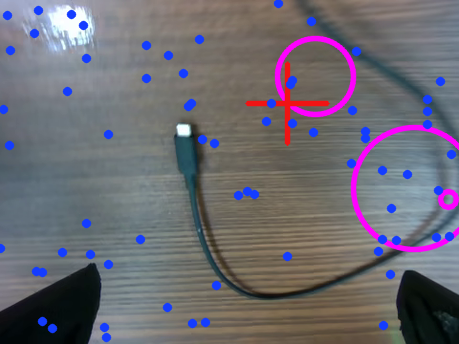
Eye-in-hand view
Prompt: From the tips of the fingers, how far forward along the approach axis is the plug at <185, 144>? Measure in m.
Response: 0.091

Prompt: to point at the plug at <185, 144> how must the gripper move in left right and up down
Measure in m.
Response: 0.036 left and 0.013 up

